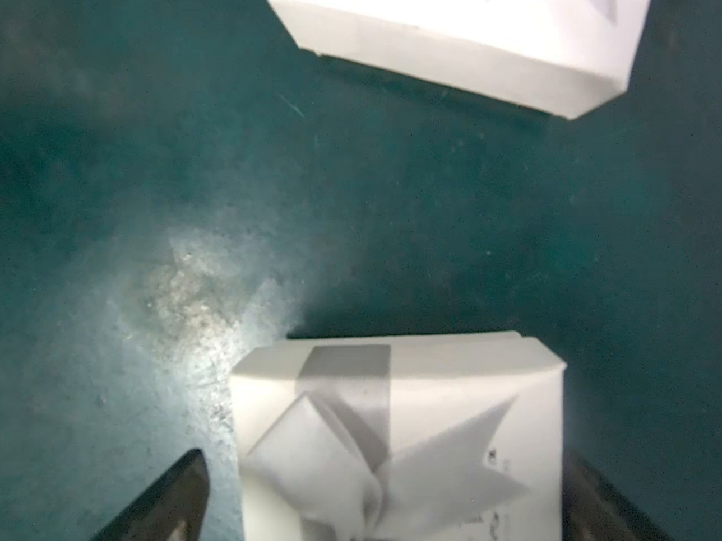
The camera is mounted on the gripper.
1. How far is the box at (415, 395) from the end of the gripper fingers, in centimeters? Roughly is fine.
3 centimeters
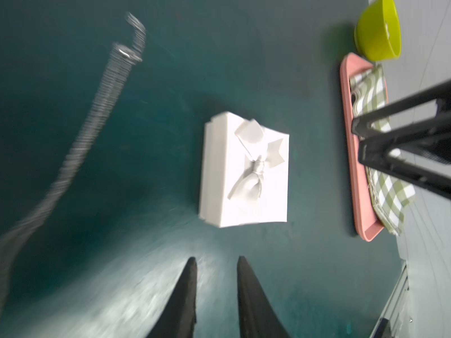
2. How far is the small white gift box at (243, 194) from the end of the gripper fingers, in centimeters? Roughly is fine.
5 centimeters
